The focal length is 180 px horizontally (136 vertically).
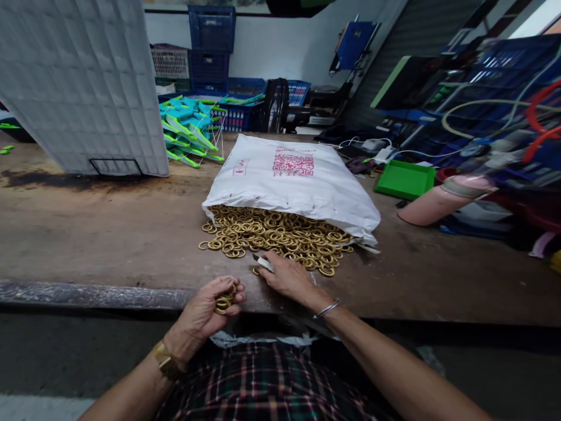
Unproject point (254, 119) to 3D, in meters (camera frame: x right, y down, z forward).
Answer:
(-0.180, -0.829, 1.241)

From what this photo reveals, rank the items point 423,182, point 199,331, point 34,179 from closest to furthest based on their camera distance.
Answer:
point 199,331 → point 34,179 → point 423,182

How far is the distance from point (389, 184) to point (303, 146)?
1.503ft

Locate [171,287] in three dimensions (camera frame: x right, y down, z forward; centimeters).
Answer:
(-20.6, 20.0, 30.9)

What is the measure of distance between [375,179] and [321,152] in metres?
0.29

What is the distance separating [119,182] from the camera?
50.1cm

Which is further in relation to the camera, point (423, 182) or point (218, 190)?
point (423, 182)

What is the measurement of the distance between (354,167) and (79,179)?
106.0 centimetres

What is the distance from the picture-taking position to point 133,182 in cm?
51.8

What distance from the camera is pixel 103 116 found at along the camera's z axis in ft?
1.18

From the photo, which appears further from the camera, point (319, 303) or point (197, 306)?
point (319, 303)

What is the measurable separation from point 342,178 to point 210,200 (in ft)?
1.51

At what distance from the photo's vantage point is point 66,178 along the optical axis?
44.8 centimetres

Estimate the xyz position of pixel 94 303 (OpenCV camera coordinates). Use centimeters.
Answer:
(-32.4, 22.3, 24.2)

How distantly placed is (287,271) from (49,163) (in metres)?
1.00

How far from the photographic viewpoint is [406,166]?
0.91m

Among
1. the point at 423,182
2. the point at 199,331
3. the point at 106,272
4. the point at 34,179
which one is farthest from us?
the point at 423,182

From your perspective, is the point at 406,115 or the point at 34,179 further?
the point at 406,115

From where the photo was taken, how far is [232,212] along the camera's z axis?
48.0cm

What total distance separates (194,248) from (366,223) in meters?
0.43

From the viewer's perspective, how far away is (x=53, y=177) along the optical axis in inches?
17.19

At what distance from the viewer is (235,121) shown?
49.07 inches

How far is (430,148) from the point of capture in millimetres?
1093
